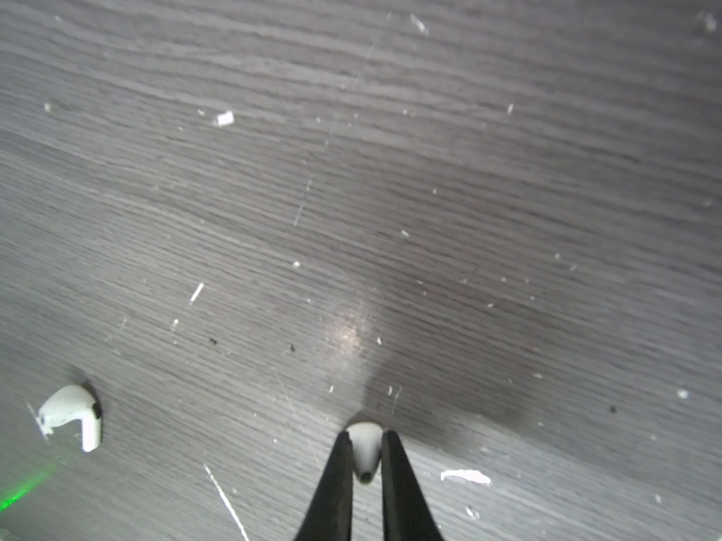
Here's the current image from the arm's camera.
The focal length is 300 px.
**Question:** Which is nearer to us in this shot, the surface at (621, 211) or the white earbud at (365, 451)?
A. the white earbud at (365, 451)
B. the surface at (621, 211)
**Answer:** B

